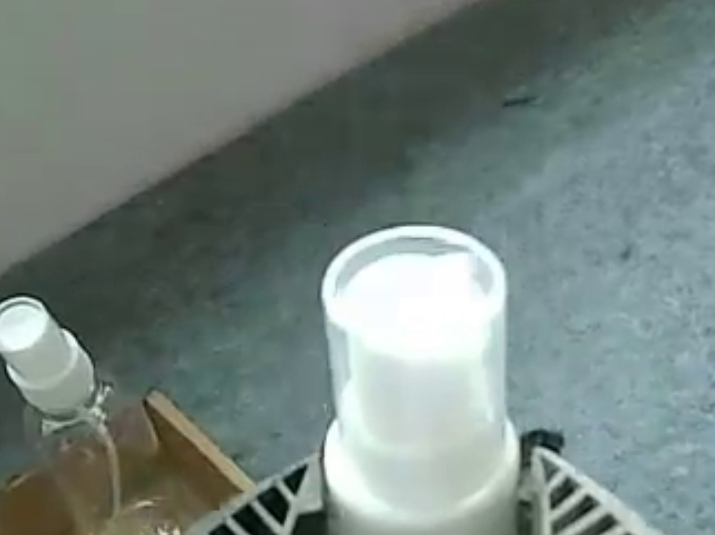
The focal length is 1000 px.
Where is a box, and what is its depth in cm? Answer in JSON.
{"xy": [207, 478], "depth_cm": 38.8}
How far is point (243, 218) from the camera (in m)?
0.534
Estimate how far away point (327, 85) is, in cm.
61.3
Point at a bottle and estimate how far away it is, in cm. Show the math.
Position in the image: (92, 433)
Edge pixels: (39, 453), (136, 400)
Apparent span = sqrt((136 - 39)^2 + (453 - 400)^2) = 111 px
Actual span ≈ 3.6 cm
Distance from the camera = focal length * actual span / apparent span = 1000 * 3.6 / 111 = 32.4 cm
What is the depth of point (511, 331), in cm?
45.3
